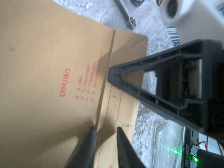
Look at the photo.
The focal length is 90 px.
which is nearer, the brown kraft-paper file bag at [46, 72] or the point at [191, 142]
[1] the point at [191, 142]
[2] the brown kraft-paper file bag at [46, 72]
[2]
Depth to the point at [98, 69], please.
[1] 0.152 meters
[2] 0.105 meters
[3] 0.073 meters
[2]
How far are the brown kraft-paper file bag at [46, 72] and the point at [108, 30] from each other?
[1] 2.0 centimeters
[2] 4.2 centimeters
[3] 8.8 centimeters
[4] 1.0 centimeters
[3]
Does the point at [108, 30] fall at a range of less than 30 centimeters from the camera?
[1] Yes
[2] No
[1]
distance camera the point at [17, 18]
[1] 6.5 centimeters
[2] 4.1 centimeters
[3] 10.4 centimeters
[1]
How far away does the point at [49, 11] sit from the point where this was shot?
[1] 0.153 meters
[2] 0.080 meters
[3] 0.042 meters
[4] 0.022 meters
[2]
